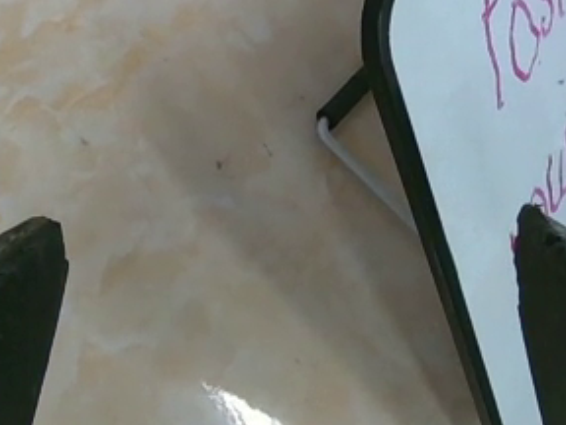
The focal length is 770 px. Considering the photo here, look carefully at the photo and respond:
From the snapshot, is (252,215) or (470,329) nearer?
(470,329)

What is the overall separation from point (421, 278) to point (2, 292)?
0.234m

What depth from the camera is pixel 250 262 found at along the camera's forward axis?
299 mm

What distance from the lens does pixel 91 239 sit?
27.6cm

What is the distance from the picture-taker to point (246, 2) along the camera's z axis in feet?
1.122

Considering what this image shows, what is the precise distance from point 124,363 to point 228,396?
0.128 feet

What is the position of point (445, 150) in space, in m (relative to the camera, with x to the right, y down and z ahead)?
(0.043, -0.017, 0.205)

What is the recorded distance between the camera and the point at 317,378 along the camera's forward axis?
0.966 feet

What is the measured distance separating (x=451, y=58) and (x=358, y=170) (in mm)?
134

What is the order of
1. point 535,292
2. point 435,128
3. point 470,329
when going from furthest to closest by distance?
point 470,329
point 435,128
point 535,292

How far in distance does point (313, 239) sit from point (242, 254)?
0.032 metres

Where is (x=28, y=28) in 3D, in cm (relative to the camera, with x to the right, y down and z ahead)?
(-9.9, -7.2, 29.3)

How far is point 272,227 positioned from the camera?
0.308m

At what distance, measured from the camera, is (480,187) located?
0.736 ft

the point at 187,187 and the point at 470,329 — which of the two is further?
the point at 187,187

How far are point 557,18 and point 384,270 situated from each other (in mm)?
124

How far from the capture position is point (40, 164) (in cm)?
27.8

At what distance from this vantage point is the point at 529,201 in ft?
0.826

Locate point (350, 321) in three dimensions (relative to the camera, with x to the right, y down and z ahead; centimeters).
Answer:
(2.7, 4.2, 30.8)

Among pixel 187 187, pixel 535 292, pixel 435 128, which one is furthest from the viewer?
pixel 187 187

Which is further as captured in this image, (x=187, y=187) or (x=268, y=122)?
(x=268, y=122)

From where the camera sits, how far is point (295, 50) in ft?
1.129

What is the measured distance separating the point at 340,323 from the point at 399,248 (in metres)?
0.046
